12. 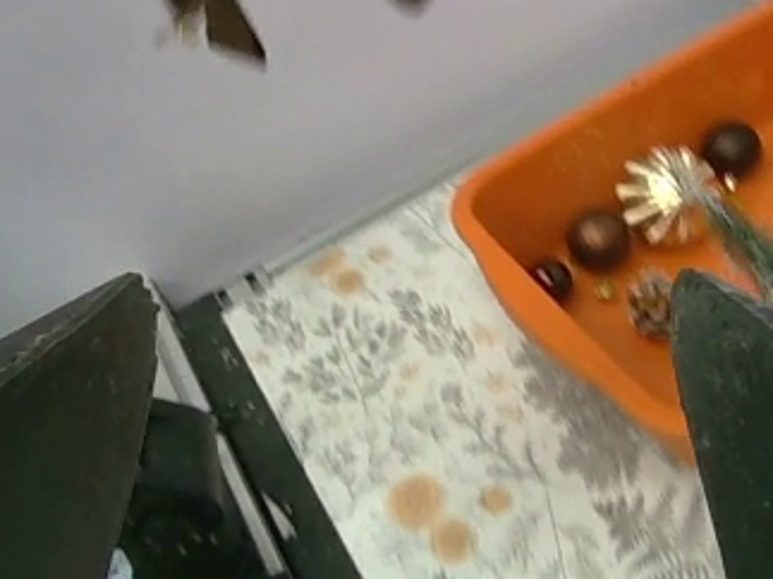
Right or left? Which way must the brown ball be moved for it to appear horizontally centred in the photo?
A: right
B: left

B: left

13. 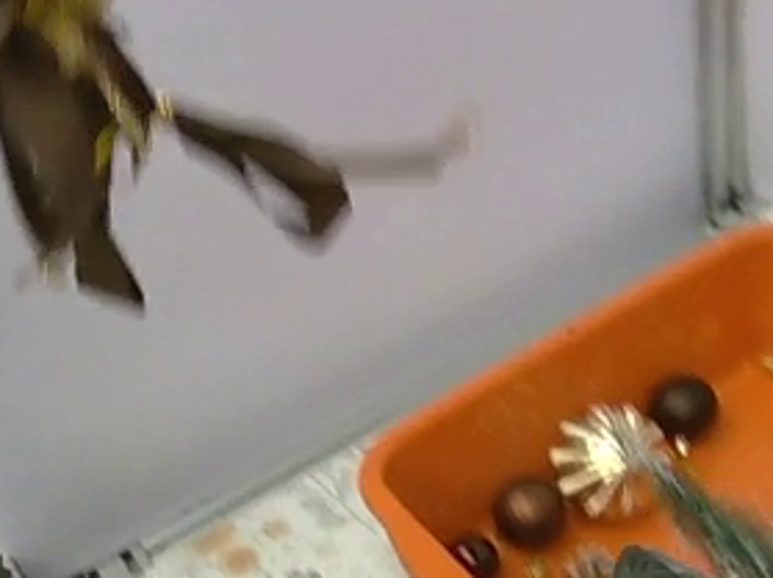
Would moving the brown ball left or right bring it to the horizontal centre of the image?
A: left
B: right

A: left

